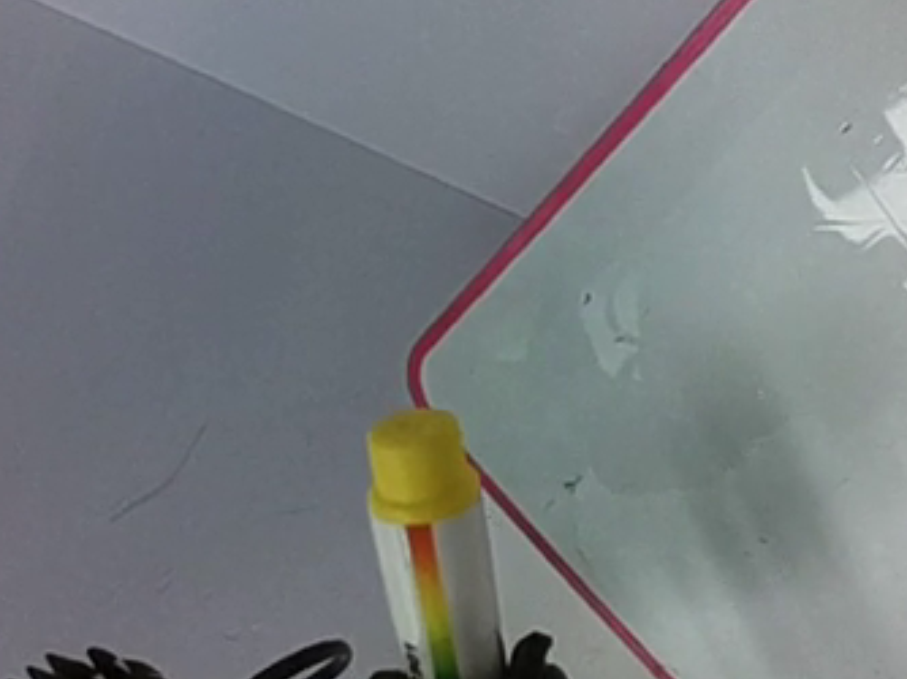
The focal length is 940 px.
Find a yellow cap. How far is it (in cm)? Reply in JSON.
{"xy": [422, 479], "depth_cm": 8.2}
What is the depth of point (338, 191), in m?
0.894
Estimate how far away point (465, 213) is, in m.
0.959
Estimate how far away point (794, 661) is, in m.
0.292
